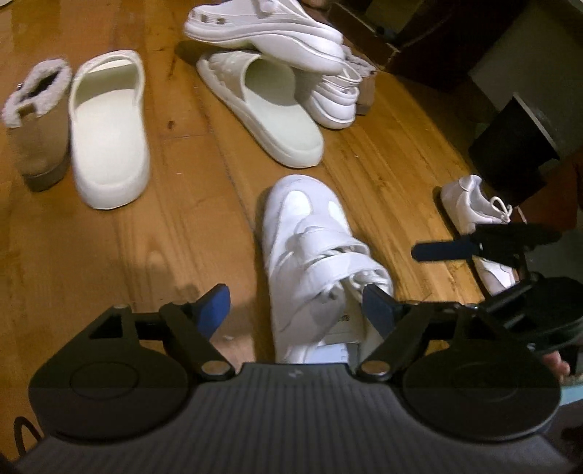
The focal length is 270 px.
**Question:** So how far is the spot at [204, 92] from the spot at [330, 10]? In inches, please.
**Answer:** 29.2 in

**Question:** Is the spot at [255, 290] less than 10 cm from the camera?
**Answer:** no

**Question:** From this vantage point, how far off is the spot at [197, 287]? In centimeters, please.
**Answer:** 22.4 cm

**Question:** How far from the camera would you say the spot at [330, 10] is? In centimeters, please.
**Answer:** 73.5 cm

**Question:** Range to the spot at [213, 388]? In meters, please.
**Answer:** 0.051 m

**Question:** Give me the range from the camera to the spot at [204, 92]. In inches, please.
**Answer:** 13.5 in

